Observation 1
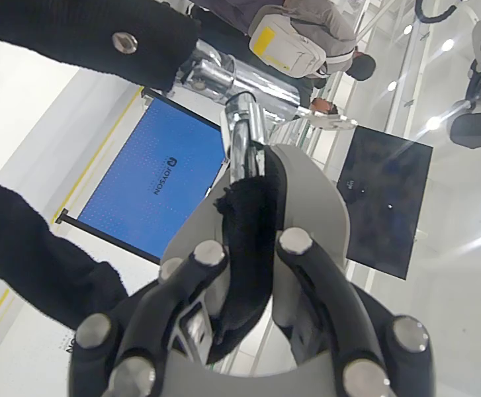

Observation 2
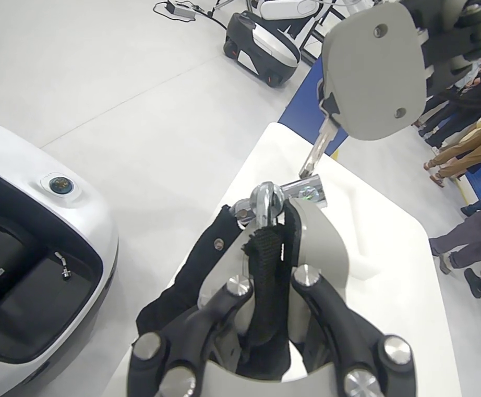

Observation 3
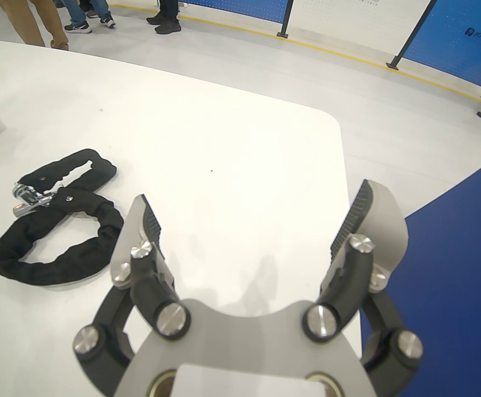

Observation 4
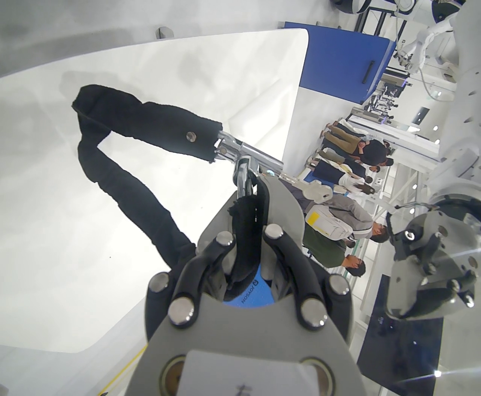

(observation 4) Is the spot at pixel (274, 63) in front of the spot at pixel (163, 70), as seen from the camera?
no
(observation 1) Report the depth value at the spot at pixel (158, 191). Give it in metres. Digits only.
3.06
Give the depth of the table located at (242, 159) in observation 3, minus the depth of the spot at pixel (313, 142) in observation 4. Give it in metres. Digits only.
-3.62
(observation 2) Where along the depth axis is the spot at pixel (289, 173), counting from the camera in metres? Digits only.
0.55
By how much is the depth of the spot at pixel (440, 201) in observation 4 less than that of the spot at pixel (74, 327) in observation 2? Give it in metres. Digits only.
0.35
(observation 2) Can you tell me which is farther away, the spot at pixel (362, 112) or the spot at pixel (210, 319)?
spot at pixel (362, 112)
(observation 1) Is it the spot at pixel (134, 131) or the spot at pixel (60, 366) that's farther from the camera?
spot at pixel (134, 131)
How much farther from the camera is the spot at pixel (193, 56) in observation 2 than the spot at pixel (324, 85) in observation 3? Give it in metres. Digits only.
0.40
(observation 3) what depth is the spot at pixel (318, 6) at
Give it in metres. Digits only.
1.99
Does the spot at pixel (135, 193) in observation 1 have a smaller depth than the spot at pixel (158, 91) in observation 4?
no
